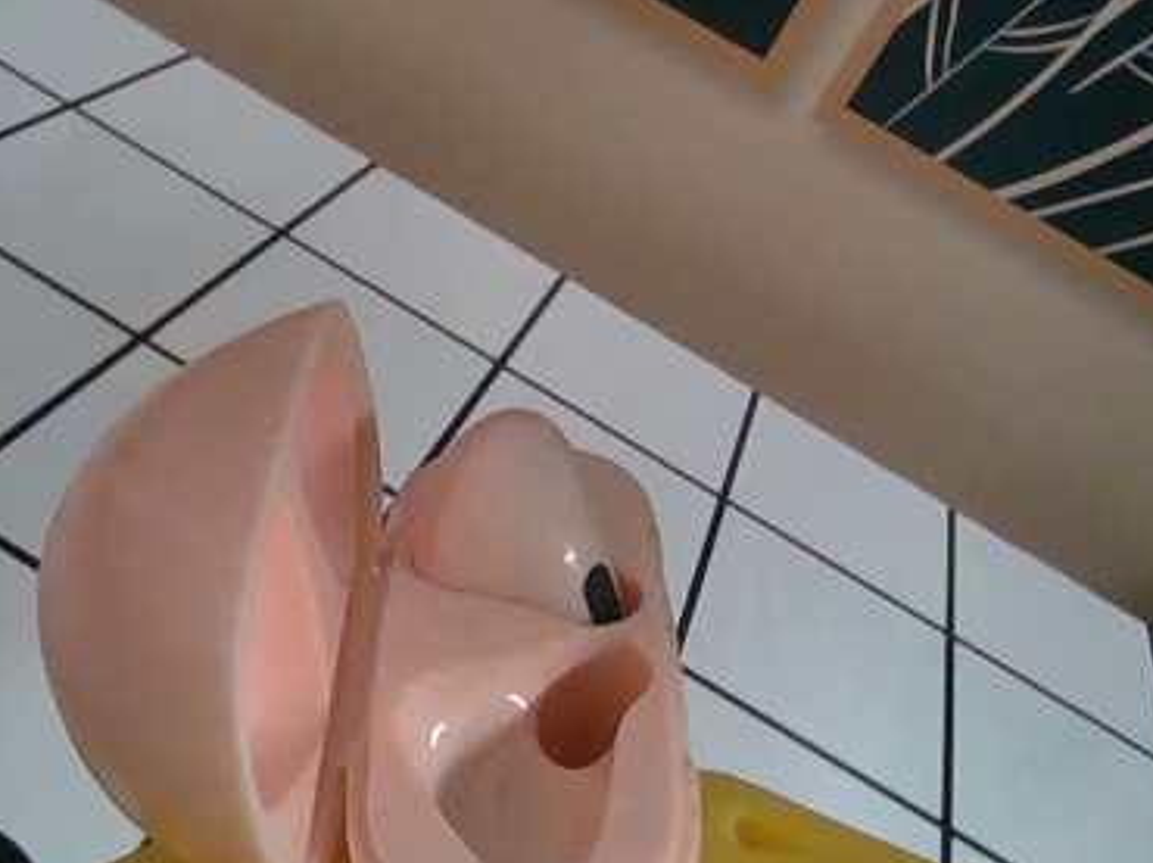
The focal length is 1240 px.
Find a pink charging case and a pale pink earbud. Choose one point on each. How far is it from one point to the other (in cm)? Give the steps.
Pink charging case: at (272, 690), depth ≈ 6.9 cm
Pale pink earbud: at (500, 518), depth ≈ 8.4 cm
Gap in the image plane ≈ 1.5 cm
Depth gap = 8.4 − 6.9 = 1.5 cm
Total distance = √(gap in the image plane² + depth gap²) = √(1.5² + 1.5²) = 2.1 cm
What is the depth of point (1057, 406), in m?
0.58
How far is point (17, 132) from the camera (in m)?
0.46
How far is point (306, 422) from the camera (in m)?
0.08
